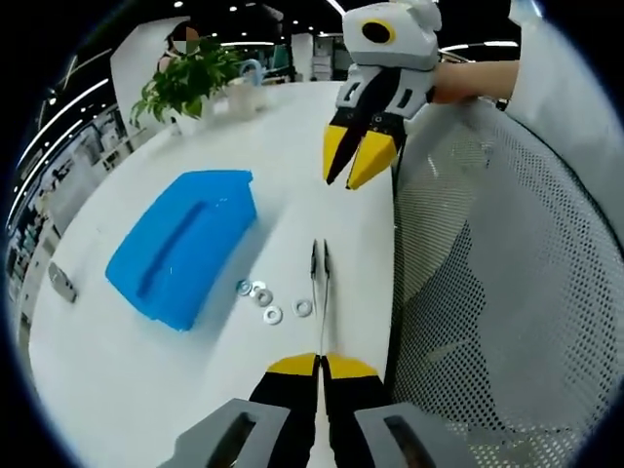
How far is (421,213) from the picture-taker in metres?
0.223

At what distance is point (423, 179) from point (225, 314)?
0.273m

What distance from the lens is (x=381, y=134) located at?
12.6 centimetres

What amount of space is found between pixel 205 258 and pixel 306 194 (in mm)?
145

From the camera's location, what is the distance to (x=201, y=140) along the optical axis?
0.435 m

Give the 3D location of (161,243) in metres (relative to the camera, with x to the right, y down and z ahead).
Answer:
(-0.199, -0.012, 0.195)

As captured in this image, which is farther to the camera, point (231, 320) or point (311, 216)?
point (311, 216)

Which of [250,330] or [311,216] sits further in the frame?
[311,216]

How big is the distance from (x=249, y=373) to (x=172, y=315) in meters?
0.075

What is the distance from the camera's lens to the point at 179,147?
0.434 m

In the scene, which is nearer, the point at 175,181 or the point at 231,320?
the point at 231,320

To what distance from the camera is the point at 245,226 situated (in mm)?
211

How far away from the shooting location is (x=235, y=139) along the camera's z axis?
0.395 m

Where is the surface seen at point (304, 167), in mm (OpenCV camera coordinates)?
(-29, -129, 291)

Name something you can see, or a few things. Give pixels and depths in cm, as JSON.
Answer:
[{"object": "table", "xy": [282, 146], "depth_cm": 34.3}, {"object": "washers", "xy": [272, 315], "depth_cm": 15.8}, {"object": "blue container", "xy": [180, 248], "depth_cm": 20.0}, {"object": "tweezers", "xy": [327, 265], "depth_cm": 18.2}]

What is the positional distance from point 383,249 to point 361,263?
29 millimetres

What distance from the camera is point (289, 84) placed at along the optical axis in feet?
3.578

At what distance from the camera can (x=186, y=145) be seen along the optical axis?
43.2 centimetres
